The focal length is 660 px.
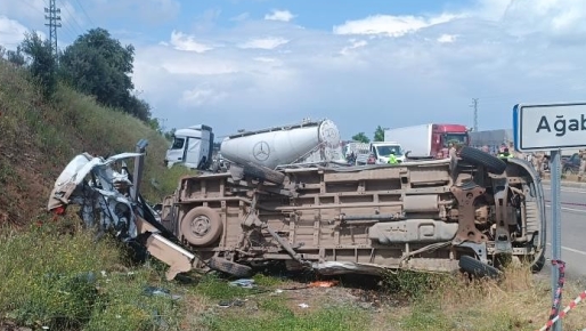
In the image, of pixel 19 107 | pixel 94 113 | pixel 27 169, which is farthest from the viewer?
pixel 94 113

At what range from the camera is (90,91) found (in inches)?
1251

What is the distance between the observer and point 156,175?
2259cm

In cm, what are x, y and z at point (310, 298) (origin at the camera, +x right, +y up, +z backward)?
(23, -172, -842)

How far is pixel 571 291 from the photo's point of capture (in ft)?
21.7

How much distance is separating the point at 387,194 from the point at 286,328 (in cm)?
311

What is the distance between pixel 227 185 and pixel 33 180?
350cm

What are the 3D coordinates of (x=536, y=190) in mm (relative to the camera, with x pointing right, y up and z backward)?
(3089, -310, -8155)

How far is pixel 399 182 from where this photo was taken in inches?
356

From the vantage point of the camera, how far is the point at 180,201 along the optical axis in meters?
10.4

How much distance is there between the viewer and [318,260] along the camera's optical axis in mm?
9149

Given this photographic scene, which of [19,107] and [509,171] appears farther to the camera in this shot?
[19,107]

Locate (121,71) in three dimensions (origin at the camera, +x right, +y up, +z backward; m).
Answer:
(-9.73, 5.33, -38.09)

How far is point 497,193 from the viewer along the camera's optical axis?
8.23 meters

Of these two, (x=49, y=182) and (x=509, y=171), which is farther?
(x=49, y=182)

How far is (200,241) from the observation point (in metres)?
9.87

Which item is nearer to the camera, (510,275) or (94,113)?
(510,275)

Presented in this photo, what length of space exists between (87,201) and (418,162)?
4.42m

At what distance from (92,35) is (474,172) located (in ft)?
118

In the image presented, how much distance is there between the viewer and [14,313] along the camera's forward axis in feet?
16.2

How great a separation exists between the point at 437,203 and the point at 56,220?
5.20 meters

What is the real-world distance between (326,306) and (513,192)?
2.86 meters

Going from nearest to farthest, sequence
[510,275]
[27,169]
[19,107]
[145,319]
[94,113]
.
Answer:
[145,319]
[510,275]
[27,169]
[19,107]
[94,113]
